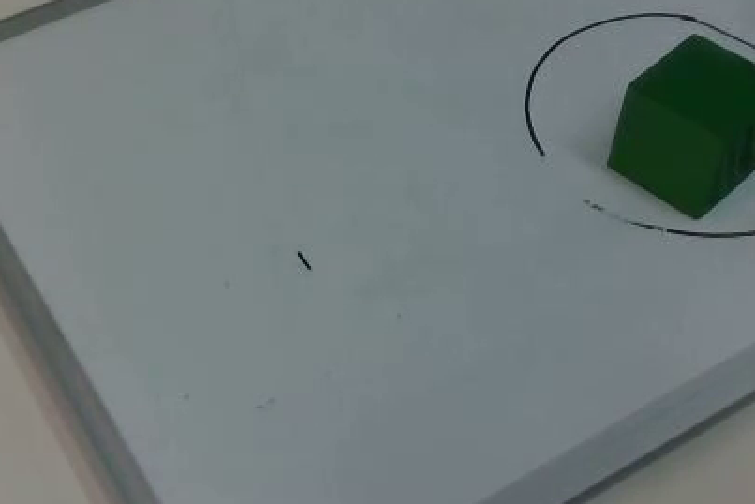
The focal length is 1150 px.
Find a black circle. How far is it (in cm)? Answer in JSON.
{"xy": [643, 15], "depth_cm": 60.4}
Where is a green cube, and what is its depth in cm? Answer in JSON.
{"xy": [701, 113], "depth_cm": 48.4}
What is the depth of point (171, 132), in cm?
56.3
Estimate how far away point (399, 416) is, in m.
0.452
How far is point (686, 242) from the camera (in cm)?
50.4
